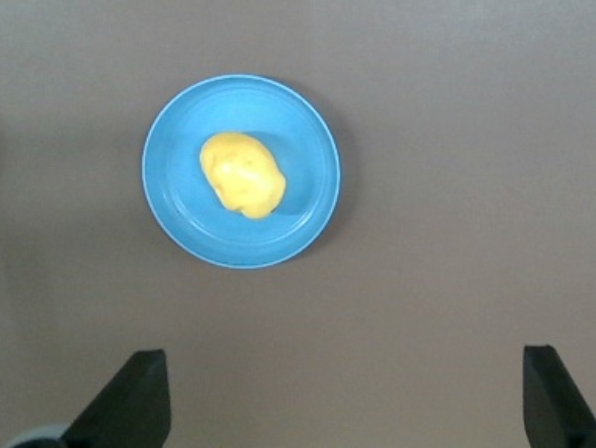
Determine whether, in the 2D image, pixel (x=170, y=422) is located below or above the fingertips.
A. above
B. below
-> B
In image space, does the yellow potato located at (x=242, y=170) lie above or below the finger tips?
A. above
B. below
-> A
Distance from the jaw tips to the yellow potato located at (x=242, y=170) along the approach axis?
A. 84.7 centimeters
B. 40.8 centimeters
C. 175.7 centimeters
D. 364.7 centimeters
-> B
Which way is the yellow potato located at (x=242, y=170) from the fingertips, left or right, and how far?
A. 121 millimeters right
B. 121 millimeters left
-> B
